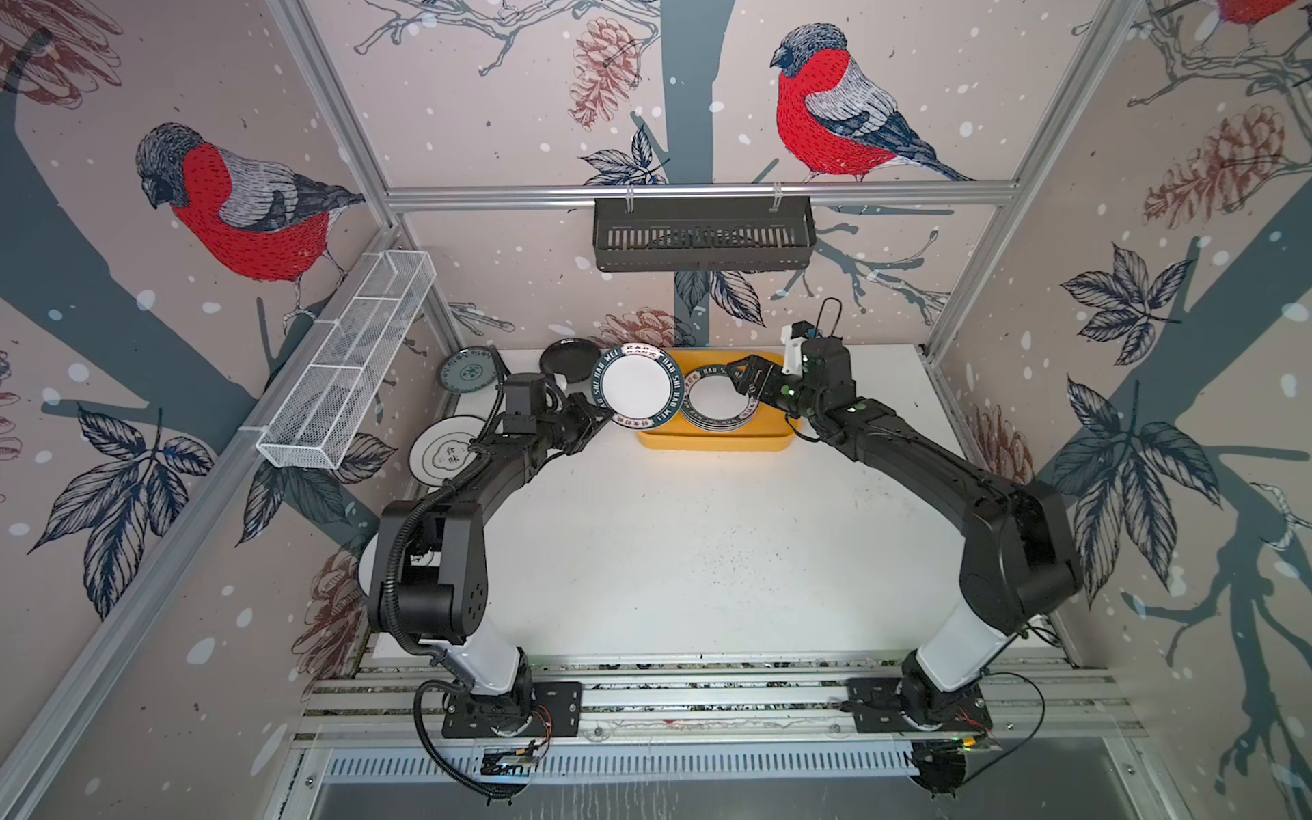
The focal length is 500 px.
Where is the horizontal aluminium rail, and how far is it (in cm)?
(803, 196), 91.8 cm
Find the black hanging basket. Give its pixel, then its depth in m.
(660, 238), 1.067 m
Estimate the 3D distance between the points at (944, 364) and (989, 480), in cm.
85.4
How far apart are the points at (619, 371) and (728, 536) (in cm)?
37.3
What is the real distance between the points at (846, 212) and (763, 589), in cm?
74.9
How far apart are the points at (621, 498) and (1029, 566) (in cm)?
67.2
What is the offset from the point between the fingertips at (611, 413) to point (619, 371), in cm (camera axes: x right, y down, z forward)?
1.1, -7.9, 4.1
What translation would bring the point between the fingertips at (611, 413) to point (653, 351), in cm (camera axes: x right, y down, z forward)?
7.6, -11.9, 5.8
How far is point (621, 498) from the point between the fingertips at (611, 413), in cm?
18.0
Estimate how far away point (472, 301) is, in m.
1.16
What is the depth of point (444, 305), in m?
1.15
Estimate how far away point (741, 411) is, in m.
1.06
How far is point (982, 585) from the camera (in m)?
0.48
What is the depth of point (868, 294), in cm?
115.3
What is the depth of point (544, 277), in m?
1.10
